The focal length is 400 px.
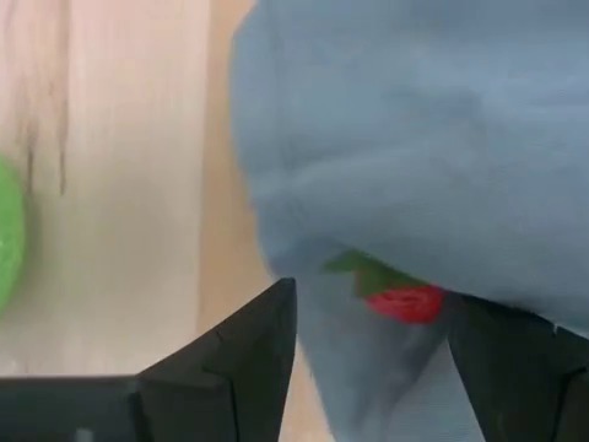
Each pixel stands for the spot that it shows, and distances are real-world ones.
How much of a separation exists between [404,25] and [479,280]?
0.076 meters

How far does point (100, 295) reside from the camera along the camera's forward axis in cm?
14.0

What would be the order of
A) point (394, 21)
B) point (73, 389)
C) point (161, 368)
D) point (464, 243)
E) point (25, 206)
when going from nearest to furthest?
point (73, 389) < point (161, 368) < point (464, 243) < point (394, 21) < point (25, 206)

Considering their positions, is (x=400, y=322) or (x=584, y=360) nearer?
(x=584, y=360)

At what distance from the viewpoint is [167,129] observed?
138 mm

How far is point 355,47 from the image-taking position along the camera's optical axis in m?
0.117

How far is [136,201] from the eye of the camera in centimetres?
13.9

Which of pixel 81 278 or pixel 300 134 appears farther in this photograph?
pixel 81 278

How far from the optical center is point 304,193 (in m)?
0.115

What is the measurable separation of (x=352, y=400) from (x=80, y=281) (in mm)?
101

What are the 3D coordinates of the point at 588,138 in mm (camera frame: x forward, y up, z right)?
(93, 21, 74)

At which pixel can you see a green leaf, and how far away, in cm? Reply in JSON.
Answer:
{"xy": [368, 270], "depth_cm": 11.7}

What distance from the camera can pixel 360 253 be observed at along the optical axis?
0.117 meters

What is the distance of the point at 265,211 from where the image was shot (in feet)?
0.418

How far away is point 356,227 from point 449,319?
34 mm

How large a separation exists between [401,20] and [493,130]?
0.145ft

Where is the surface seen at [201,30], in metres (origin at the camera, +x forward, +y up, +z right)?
(0.137, 0.064, -0.031)

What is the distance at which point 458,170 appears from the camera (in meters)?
0.095
